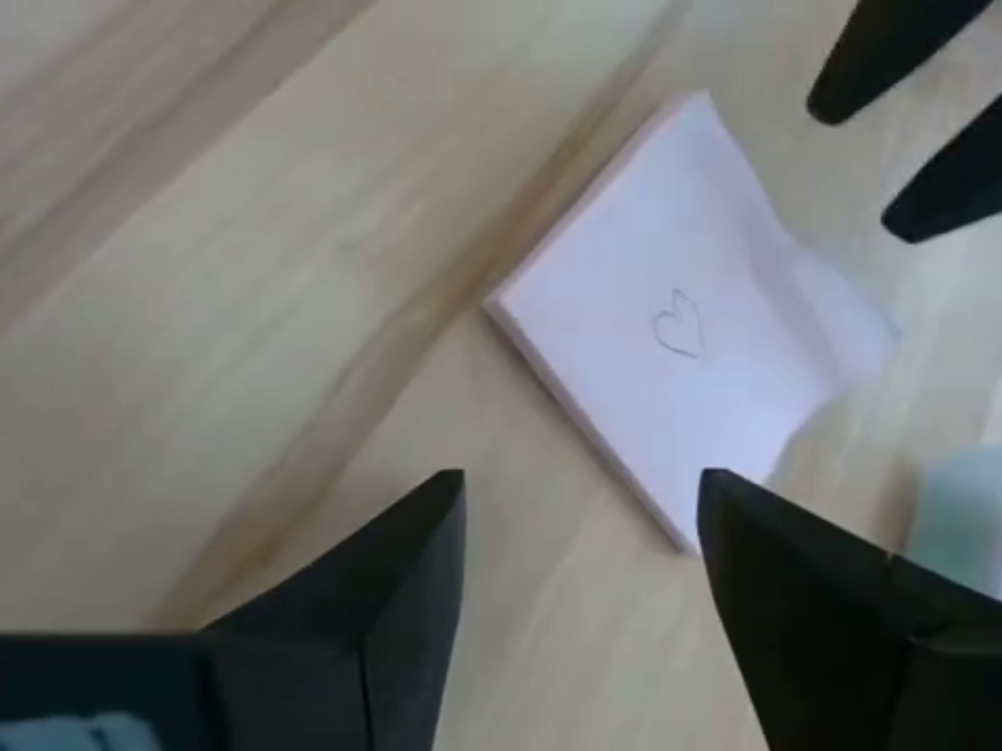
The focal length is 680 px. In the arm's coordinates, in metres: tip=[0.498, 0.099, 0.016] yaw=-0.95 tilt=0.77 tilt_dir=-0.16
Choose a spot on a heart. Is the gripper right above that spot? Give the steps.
Heart: at (677, 326)
Spot straight below the gripper: (513, 490)
Offset right in the picture ≈ 0.043 m
Offset up in the picture ≈ 0.037 m
Picture right, in the arm's axes = (cos(yaw), sin(yaw)) = (cos(-0.95), sin(-0.95)) = (0.582, -0.813)
Picture up, in the arm's axes = (-sin(yaw), cos(yaw)) = (0.813, 0.582)
Move = offset right × picture right + offset up × picture up = 0.043 × (0.582, -0.813) + 0.037 × (0.813, 0.582) = (0.055, -0.013) m
New position = tip + move = (0.498, 0.099) + (0.055, -0.013) = (0.553, 0.086) m
Distance to move = √(0.055² + (-0.013)²) = 0.057 m
Lined up (within 0.02 m)? 0.057 ≥ 0.02, so no
